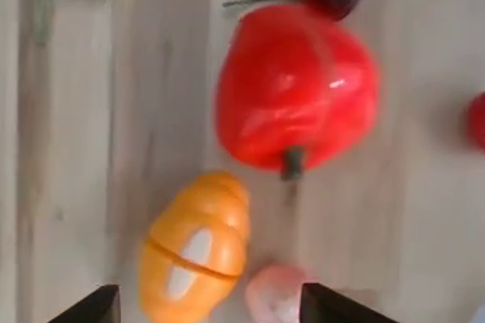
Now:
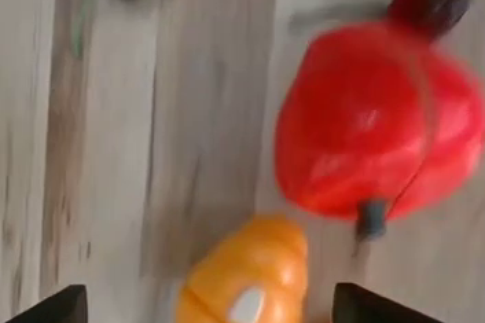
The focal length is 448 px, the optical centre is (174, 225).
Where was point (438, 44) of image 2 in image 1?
[340, 23]
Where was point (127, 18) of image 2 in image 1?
[84, 7]
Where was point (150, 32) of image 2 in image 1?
[105, 18]
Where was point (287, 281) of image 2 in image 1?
[232, 222]
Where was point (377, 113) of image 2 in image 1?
[293, 77]
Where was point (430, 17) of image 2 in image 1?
[333, 1]
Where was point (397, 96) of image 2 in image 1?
[305, 63]
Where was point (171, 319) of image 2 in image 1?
[136, 270]
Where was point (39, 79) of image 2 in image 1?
[7, 63]
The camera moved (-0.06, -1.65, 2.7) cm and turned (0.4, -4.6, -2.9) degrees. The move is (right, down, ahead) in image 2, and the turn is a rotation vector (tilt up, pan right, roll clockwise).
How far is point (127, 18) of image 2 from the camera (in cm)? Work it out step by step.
Same point in image 1: (84, 7)
Lens distortion: small
Without the rotation = (84, 7) rotated by (-0.4, 4.6, 2.9) degrees = (132, 10)
Disparity in y = 10 - 18 = -8 px, too small to triangulate
Depth ≈ 17.6 cm
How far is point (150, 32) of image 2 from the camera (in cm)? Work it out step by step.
Same point in image 1: (105, 18)
Lens distortion: small
Without the rotation = (105, 18) rotated by (-0.4, 4.6, 2.9) degrees = (152, 21)
Disparity in y = 21 - 32 = -11 px
Pixels from centre = 21 - 225 = -204 px
Depth = (focal length × move down - pixels from centre × move ahead) / disparity = (448 × (-1.65) - (-204) × 2.7) / (-11) = (-739.2 - (-550.8)) / (-11) = -188.4 / (-11) = 17.1 cm
